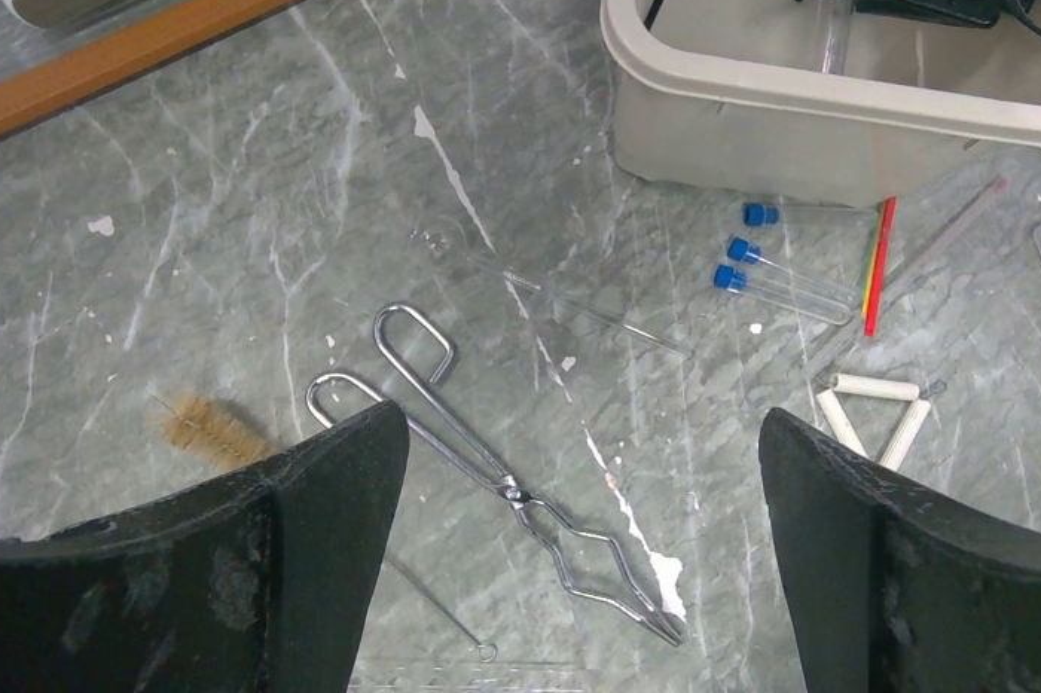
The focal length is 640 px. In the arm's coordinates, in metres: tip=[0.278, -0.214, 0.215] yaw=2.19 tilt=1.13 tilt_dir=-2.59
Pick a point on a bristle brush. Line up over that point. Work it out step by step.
Bristle brush: pixel (210, 426)
Spot straight below the gripper: (543, 459)
Offset right in the picture ≈ -0.164 m
Offset up in the picture ≈ 0.013 m
Picture right, in the arm's axes = (cos(yaw), sin(yaw)) = (cos(2.19), sin(2.19)) = (-0.580, 0.814)
Picture up, in the arm's axes = (-sin(yaw), cos(yaw)) = (-0.814, -0.580)
Move = offset right * picture right + offset up * picture up = -0.164 * (-0.580, 0.814) + 0.013 * (-0.814, -0.580) = (0.085, -0.141) m
New position = tip + move = (0.278, -0.214) + (0.085, -0.141) = (0.363, -0.355) m
Distance to move = sqrt(0.085^2 + (-0.141)^2) = 0.165 m
Lined up before moving (within 0.02 m)? 0.165 >= 0.02, so no
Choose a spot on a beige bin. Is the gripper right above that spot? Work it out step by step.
Beige bin: pixel (842, 106)
Spot straight below the gripper: (543, 459)
Offset right in the picture ≈ 0.107 m
Offset up in the picture ≈ 0.131 m
Picture right, in the arm's axes = (cos(yaw), sin(yaw)) = (cos(2.19), sin(2.19)) = (-0.580, 0.814)
Picture up, in the arm's axes = (-sin(yaw), cos(yaw)) = (-0.814, -0.580)
Move = offset right * picture right + offset up * picture up = 0.107 * (-0.580, 0.814) + 0.131 * (-0.814, -0.580) = (-0.169, 0.011) m
New position = tip + move = (0.278, -0.214) + (-0.169, 0.011) = (0.109, -0.203) m
Distance to move = sqrt((-0.169)^2 + 0.011^2) = 0.169 m
Lined up (within 0.02 m)? 0.169 >= 0.02, so no
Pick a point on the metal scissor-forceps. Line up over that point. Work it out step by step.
Metal scissor-forceps: pixel (500, 485)
Spot straight below the gripper: (543, 459)
Offset right in the picture ≈ -0.022 m
Offset up in the picture ≈ -0.014 m
Picture right, in the arm's axes = (cos(yaw), sin(yaw)) = (cos(2.19), sin(2.19)) = (-0.580, 0.814)
Picture up, in the arm's axes = (-sin(yaw), cos(yaw)) = (-0.814, -0.580)
Move = offset right * picture right + offset up * picture up = -0.022 * (-0.580, 0.814) + (-0.014) * (-0.814, -0.580) = (0.024, -0.010) m
New position = tip + move = (0.278, -0.214) + (0.024, -0.010) = (0.302, -0.224) m
Distance to move = sqrt(0.024^2 + (-0.010)^2) = 0.026 m
Lined up before moving (within 0.02 m)? 0.026 >= 0.02, so no
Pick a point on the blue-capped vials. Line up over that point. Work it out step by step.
Blue-capped vials: pixel (775, 269)
Spot straight below the gripper: (543, 459)
Offset right in the picture ≈ 0.136 m
Offset up in the picture ≈ 0.115 m
Picture right, in the arm's axes = (cos(yaw), sin(yaw)) = (cos(2.19), sin(2.19)) = (-0.580, 0.814)
Picture up, in the arm's axes = (-sin(yaw), cos(yaw)) = (-0.814, -0.580)
Move = offset right * picture right + offset up * picture up = 0.136 * (-0.580, 0.814) + 0.115 * (-0.814, -0.580) = (-0.172, 0.044) m
New position = tip + move = (0.278, -0.214) + (-0.172, 0.044) = (0.106, -0.170) m
Distance to move = sqrt((-0.172)^2 + 0.044^2) = 0.178 m
Lined up before moving (within 0.02 m)? 0.178 >= 0.02, so no
